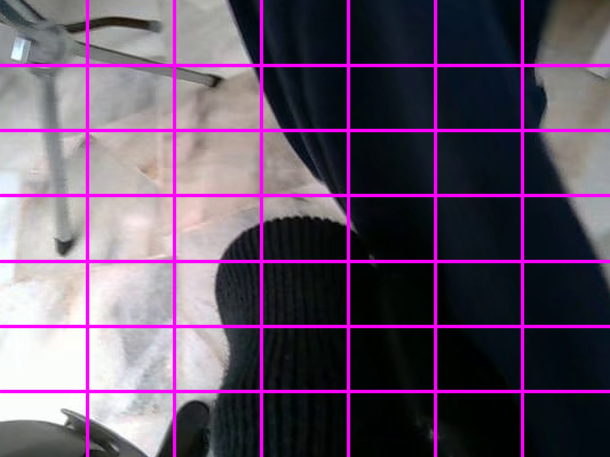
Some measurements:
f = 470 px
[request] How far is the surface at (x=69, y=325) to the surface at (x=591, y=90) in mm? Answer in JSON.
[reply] {"value_mm": 1019}
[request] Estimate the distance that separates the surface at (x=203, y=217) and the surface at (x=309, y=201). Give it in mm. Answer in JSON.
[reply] {"value_mm": 198}
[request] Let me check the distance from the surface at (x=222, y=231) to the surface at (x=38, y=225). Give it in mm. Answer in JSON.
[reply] {"value_mm": 396}
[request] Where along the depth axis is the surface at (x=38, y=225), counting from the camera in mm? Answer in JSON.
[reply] {"value_mm": 910}
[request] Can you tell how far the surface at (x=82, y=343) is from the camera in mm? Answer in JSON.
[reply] {"value_mm": 791}
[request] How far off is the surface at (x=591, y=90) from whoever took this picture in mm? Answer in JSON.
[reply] {"value_mm": 850}
